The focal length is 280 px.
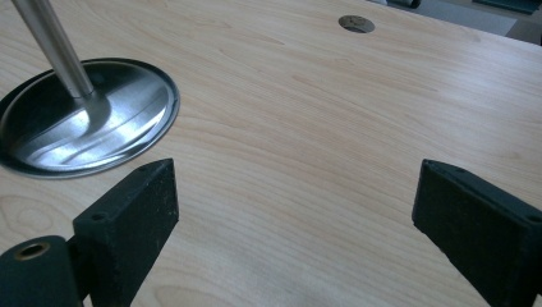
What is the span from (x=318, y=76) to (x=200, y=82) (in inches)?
4.84

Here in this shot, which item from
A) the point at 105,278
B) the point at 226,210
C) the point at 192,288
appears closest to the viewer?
the point at 105,278

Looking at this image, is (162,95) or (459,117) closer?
(162,95)

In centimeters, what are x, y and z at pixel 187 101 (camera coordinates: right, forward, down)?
(-7.6, 25.6, -4.7)

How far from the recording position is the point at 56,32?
18.7 cm

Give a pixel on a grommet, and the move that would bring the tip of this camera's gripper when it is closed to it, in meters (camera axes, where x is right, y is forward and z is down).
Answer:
[356, 23], offset (0.107, 0.263, -0.182)

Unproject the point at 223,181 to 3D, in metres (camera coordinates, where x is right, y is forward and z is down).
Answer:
(-0.035, 0.205, 0.020)

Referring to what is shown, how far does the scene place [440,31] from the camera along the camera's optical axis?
1.247ft

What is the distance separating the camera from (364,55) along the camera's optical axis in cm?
32.5

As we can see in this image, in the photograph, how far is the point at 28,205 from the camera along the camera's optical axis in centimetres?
18.2

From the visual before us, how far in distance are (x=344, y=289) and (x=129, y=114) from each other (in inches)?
8.14

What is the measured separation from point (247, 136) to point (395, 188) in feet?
0.406

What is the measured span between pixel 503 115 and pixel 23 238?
0.407 metres

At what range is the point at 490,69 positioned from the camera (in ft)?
1.072

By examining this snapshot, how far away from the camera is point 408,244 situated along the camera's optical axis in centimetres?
18.4

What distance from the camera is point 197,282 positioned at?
6.30 inches

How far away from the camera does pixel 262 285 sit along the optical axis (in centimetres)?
16.1

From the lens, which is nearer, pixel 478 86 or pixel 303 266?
pixel 303 266
